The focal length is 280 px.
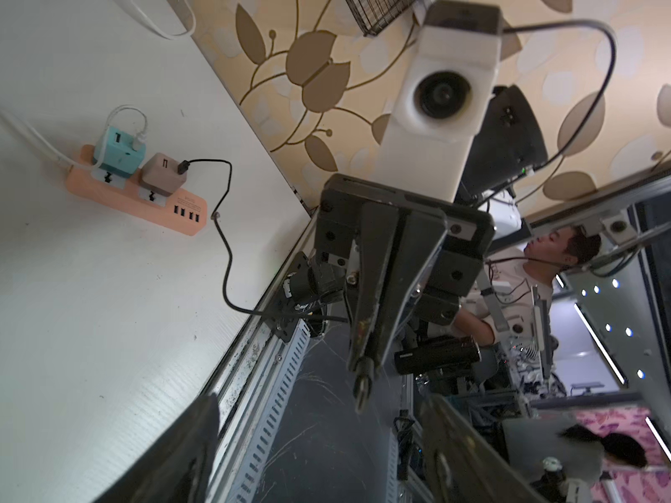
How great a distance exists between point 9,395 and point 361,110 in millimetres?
694

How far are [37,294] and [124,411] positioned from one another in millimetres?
138

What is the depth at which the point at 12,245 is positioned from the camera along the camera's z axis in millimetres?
250

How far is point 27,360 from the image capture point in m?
0.23

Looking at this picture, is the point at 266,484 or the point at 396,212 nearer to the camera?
the point at 396,212

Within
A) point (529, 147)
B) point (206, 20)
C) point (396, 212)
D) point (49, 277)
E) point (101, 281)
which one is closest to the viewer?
point (396, 212)

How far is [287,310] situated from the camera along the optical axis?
52.2cm

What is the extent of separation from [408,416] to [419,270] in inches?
29.95

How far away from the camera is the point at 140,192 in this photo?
0.34 metres

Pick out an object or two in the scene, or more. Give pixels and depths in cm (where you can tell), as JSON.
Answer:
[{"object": "white tabletop", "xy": [93, 305], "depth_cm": 28.8}, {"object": "black charging-cable plug", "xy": [360, 392]}]

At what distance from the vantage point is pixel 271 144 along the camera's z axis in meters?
0.75

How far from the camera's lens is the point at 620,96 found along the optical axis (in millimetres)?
548

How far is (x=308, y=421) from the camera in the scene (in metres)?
0.48

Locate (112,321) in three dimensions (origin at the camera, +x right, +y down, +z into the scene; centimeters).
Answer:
(-24.8, 7.3, 29.8)

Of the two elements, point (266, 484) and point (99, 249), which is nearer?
point (99, 249)

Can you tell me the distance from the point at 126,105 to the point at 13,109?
130mm

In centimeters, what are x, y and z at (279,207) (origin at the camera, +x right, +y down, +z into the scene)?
(-12.9, -9.3, 62.8)

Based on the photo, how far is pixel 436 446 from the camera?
0.09 meters
